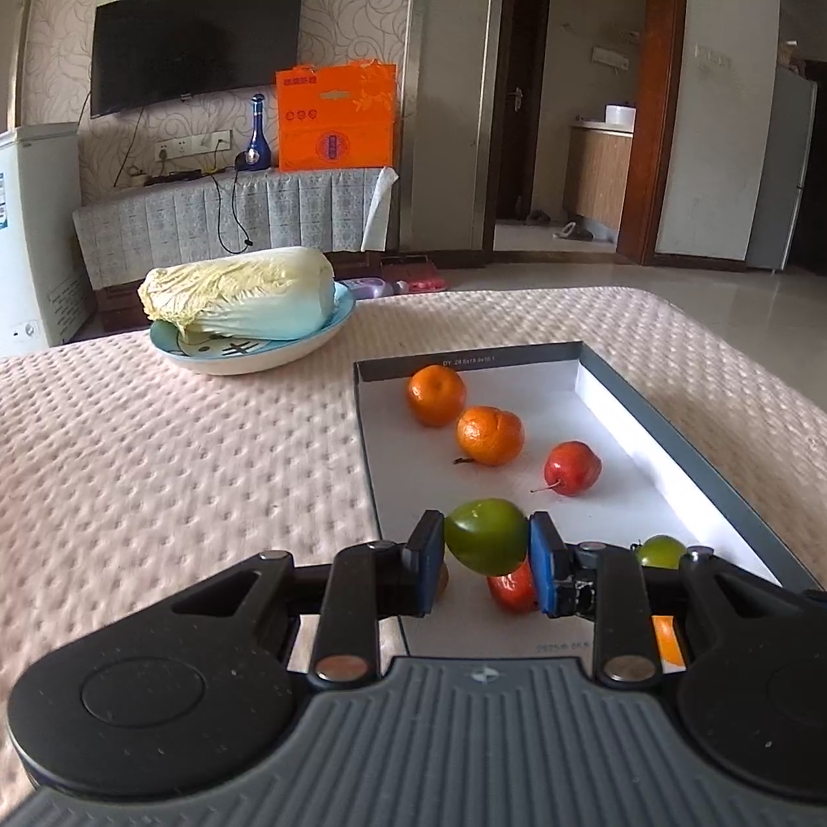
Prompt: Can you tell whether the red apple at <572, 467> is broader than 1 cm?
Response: yes

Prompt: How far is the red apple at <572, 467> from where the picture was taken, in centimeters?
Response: 26.3 cm

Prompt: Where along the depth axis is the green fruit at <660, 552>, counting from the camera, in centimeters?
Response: 20.9 cm

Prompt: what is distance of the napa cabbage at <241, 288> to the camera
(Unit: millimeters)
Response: 372 mm

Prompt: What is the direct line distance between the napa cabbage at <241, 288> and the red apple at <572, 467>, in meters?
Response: 0.311 m

